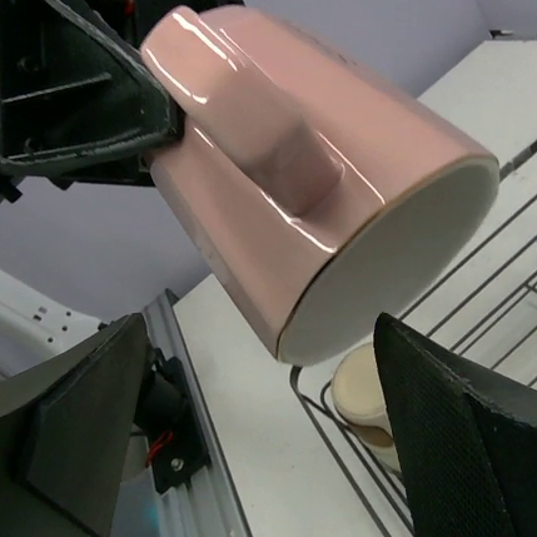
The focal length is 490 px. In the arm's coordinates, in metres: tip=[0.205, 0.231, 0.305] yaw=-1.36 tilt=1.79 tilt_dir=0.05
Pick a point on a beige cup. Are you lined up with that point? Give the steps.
Beige cup: pixel (311, 153)
Spot straight below the gripper: below the image
Offset right in the image ~ 0.043 m
Offset up in the image ~ -0.010 m (measured parallel to the ground, though from here the point appears above the landing spot)
Image right, in the arm's axes = (cos(yaw), sin(yaw)) = (cos(-1.36), sin(-1.36)) = (0.209, -0.978)
Image up, in the arm's axes = (-sin(yaw), cos(yaw)) = (0.978, 0.209)
Move = offset right * image right + offset up * image up = 0.043 * (0.209, -0.978) + (-0.010) * (0.978, 0.209) = (-0.001, -0.044) m
Goal = tip + move = (0.205, 0.231) + (-0.001, -0.044) = (0.204, 0.187) m
Length of the move = sqrt((-0.001)**2 + (-0.044)**2) = 0.044 m
Lined up (within 0.02 m)? 0.044 >= 0.02, so no
